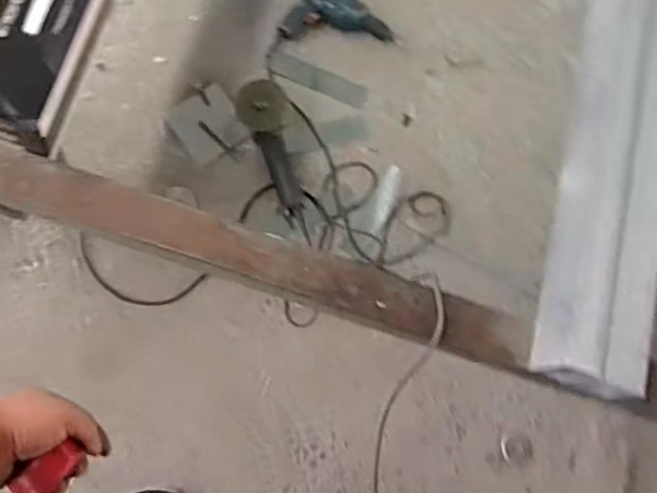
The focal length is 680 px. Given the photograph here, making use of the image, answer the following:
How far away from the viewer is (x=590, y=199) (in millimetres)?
1170

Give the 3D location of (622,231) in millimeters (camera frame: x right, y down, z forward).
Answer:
(443, -26, 1155)

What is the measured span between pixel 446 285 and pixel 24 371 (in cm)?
94.2

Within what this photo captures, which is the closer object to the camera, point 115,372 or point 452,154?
point 115,372

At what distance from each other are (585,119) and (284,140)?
61.0 centimetres

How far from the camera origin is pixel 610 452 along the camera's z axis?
1.63 meters

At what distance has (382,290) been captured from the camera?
1.12 metres

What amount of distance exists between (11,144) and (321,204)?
745mm

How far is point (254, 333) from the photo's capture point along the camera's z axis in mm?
1463

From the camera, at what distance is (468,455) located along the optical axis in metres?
1.55

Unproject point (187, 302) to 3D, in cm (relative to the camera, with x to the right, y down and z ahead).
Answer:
(-31.0, 12.1, 144.0)

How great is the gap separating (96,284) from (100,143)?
0.32 metres

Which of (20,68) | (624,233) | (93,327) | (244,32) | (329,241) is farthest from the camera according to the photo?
(244,32)

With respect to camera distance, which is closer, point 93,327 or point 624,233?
point 624,233

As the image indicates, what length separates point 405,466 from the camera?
5.048 feet

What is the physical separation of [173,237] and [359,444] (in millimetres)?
663

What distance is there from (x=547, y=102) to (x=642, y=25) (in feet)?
2.08

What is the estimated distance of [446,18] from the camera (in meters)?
1.82

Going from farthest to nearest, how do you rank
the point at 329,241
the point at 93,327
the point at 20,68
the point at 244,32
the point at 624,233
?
the point at 244,32
the point at 329,241
the point at 93,327
the point at 624,233
the point at 20,68

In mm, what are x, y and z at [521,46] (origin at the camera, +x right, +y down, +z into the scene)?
(491, -530, 1887)

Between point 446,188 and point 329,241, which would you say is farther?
point 446,188

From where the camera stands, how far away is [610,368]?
3.628 feet

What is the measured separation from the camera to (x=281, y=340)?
1.47m
